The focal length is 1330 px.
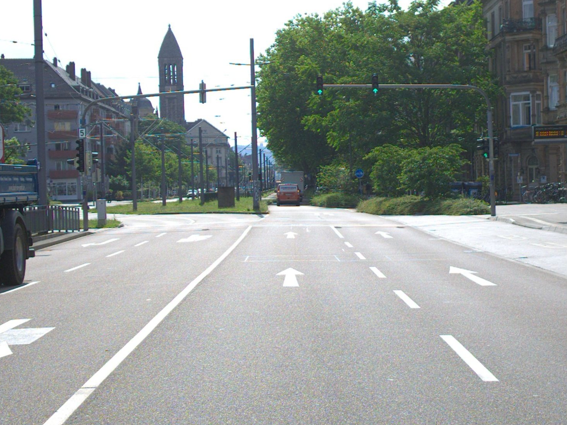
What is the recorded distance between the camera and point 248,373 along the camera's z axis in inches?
422

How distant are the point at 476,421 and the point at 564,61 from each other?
238 ft

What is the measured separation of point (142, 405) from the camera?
927 cm

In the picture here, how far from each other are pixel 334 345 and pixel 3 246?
10.1 m

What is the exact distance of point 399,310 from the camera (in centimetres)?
1588

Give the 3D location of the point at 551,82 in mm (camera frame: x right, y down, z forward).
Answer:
(16095, -7784, 79442)

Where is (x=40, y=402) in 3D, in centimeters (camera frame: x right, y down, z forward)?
(-175, 136, 966)

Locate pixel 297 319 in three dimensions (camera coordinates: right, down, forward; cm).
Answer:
(16, 120, 1500)

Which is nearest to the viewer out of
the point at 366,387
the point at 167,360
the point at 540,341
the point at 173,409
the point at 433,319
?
the point at 173,409

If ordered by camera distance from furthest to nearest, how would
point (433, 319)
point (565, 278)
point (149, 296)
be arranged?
point (565, 278)
point (149, 296)
point (433, 319)

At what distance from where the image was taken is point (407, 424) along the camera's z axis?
27.8 feet

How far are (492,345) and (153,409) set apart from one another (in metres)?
4.45

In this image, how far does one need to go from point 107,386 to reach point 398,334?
4.05 meters

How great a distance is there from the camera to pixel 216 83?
55.4 meters

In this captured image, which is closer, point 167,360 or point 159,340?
point 167,360

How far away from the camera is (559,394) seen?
9.70 m

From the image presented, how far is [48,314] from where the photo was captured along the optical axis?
16.6 metres

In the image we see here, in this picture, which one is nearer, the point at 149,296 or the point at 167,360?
the point at 167,360

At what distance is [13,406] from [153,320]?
575cm

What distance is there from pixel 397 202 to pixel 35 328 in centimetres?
5550

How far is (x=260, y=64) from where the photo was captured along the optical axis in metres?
76.8

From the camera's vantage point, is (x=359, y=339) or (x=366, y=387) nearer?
(x=366, y=387)

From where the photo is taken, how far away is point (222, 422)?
28.2ft
